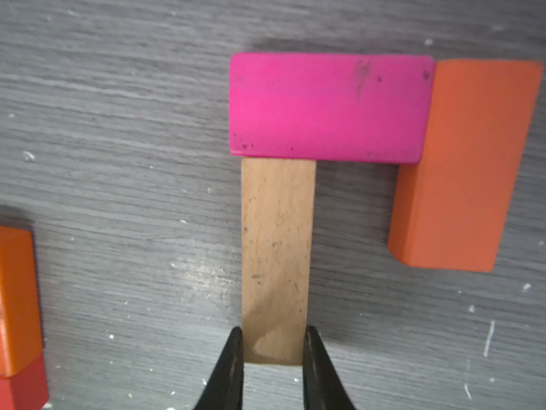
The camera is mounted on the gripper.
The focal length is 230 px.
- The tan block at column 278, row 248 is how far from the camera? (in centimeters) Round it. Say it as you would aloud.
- eight centimetres
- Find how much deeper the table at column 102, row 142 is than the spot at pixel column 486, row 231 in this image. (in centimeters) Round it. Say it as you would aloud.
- two centimetres
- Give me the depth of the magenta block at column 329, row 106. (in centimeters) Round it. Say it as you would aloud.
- seven centimetres
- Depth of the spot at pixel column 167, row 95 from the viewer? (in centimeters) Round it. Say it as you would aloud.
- nine centimetres
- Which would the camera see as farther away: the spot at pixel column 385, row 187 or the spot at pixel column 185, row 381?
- the spot at pixel column 185, row 381
